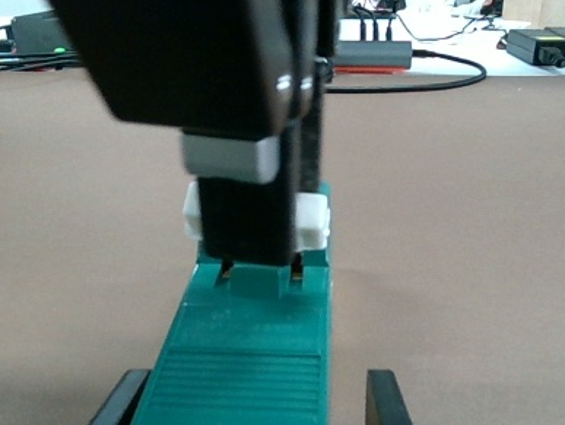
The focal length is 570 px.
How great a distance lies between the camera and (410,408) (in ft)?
0.54

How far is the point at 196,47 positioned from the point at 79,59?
23mm

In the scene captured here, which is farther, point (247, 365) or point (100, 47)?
point (247, 365)

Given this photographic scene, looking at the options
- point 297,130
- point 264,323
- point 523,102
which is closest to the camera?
point 297,130

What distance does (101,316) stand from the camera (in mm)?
214

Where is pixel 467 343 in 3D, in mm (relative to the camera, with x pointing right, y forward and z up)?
(63, 191, -45)

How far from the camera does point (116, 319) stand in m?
0.21

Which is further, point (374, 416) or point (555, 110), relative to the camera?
point (555, 110)

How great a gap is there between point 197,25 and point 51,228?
218 millimetres

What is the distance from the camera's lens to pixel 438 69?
0.61 metres

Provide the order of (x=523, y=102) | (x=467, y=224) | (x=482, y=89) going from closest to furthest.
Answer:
(x=467, y=224)
(x=523, y=102)
(x=482, y=89)

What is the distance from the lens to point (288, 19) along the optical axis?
0.343ft

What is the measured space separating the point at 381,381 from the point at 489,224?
0.15 metres

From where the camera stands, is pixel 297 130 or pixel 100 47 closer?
pixel 100 47

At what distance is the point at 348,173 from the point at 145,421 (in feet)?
0.77

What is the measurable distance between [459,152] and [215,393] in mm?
281

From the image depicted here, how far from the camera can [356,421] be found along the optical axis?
16.3 cm

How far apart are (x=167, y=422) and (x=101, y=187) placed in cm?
22.6

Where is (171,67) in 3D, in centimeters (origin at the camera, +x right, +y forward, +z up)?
(-1.9, 9.9, 2.5)

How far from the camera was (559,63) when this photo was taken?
65.1 centimetres

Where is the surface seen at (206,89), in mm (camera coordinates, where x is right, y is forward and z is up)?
(-14, 102, 22)

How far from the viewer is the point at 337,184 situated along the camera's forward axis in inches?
12.75

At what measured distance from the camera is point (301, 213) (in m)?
0.17
